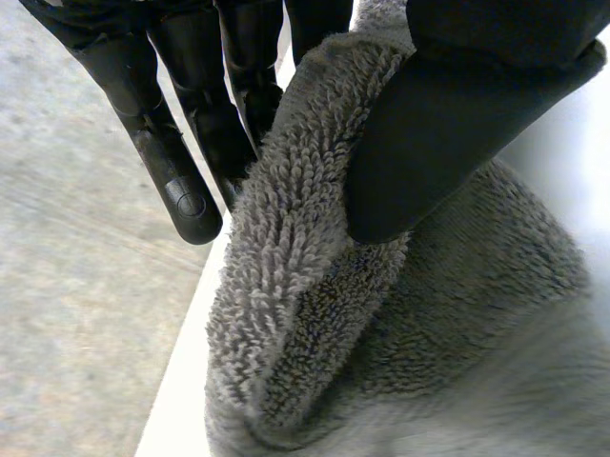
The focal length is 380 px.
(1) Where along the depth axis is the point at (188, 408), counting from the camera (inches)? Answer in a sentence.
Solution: The point at (188, 408) sits 17.6 in from the camera.
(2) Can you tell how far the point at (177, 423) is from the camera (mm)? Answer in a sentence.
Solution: The camera sees the point at (177, 423) at a depth of 456 mm.
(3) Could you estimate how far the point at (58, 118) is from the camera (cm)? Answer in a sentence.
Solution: From the viewpoint of this photo, the point at (58, 118) is 60.5 cm away.
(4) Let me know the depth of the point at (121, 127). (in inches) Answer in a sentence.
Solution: Along the camera's viewing axis, the point at (121, 127) is 25.8 in out.
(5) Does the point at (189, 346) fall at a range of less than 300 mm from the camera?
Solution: no
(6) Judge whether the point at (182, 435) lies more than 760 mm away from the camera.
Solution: no
